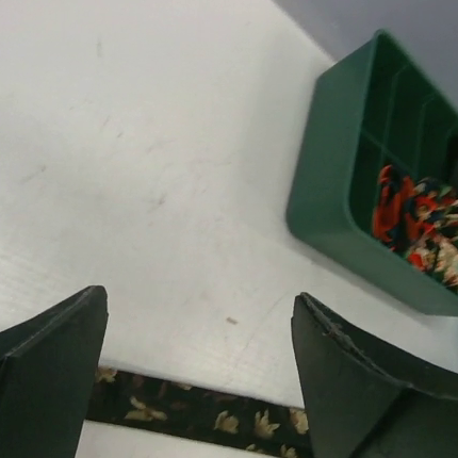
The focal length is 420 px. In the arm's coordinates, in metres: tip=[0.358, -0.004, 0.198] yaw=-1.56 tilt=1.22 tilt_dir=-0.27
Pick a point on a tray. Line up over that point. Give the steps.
Tray: at (331, 193)
Where the gripper would land: (52, 323)
Offset right in the image ≈ 0.211 m
Offset up in the image ≈ 0.122 m
Image right, in the arm's axes = (cos(yaw), sin(yaw)) = (cos(-1.56), sin(-1.56)) = (0.011, -1.000)
Image up, in the arm's axes = (-sin(yaw), cos(yaw)) = (1.000, 0.011)
Move = offset right × image right + offset up × image up = 0.211 × (0.011, -1.000) + 0.122 × (1.000, 0.011) = (0.124, -0.210) m
New position = tip + move = (0.358, -0.004) + (0.124, -0.210) = (0.482, -0.214) m
Length of the move = √(0.124² + (-0.210)²) = 0.244 m
Lined up to begin with (within 0.02 m)? 0.244 ≥ 0.02, so no
